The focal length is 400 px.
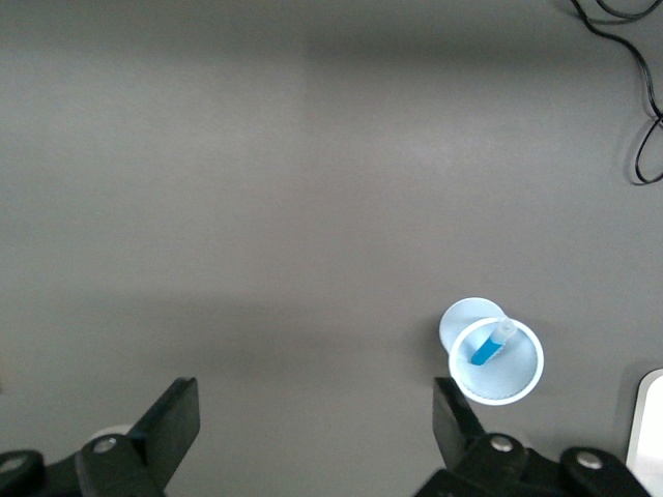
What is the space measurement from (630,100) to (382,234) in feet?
1.025

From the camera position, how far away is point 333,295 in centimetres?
49.4

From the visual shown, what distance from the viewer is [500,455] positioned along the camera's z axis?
0.098 meters

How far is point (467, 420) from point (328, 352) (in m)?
0.397

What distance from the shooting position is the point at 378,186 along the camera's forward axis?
474mm

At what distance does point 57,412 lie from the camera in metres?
0.541

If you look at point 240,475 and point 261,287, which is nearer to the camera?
point 261,287

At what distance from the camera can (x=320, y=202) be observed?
1.580 feet

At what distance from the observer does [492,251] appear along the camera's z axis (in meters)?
0.474

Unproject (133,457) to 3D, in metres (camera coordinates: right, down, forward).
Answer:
(-0.051, 0.052, 0.100)

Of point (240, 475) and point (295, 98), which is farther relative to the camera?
point (240, 475)

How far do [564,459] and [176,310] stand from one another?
1.603ft

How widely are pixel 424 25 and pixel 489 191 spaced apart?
0.663 feet

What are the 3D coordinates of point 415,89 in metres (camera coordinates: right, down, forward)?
(0.094, -0.184, 0.458)

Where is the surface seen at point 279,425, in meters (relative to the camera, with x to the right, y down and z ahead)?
(-0.072, 0.228, 0.520)

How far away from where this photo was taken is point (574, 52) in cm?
44.2

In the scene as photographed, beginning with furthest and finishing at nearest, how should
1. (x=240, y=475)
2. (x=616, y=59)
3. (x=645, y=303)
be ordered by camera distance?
(x=240, y=475) → (x=645, y=303) → (x=616, y=59)

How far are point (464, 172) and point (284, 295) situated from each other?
0.261m

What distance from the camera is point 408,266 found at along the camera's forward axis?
1.585 feet

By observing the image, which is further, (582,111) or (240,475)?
(240,475)

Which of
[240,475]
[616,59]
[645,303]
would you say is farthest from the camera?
[240,475]

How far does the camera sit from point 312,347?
1.653ft

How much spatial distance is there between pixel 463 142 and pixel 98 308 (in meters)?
0.501
